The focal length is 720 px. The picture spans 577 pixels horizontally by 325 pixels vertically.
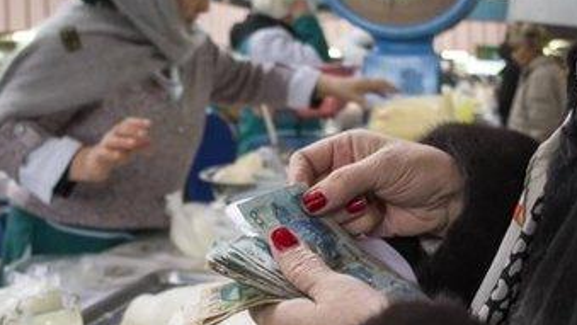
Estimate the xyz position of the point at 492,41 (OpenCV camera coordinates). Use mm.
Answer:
(2566, -1521, 9344)

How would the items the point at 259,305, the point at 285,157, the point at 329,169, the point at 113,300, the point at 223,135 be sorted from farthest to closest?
the point at 223,135
the point at 285,157
the point at 113,300
the point at 329,169
the point at 259,305

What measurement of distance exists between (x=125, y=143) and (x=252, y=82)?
44.2 inches

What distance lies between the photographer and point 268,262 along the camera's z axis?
2.83ft

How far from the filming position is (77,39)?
2.34 meters

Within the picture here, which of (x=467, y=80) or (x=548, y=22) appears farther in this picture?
(x=467, y=80)

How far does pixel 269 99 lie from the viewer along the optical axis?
10.1ft

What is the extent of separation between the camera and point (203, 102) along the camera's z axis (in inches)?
106

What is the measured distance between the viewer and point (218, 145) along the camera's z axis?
3.66 meters

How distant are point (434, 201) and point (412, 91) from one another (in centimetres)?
179

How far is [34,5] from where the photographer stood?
132 inches

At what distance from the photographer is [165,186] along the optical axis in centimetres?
245

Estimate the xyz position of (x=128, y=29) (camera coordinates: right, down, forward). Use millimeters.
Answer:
(-540, -447, 2421)

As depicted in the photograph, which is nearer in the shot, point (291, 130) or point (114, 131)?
point (114, 131)

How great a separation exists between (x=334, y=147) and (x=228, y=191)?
3.80 ft

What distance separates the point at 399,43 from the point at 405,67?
12 cm

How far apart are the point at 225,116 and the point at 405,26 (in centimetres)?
178

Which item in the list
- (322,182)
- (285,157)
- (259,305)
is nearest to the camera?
(259,305)

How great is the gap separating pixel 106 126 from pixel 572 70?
5.71 feet

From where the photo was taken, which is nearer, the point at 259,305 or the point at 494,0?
the point at 259,305

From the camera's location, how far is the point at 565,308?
25.2 inches

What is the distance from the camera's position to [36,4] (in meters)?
3.40

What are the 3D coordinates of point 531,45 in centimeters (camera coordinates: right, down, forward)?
(170, -82, 522)
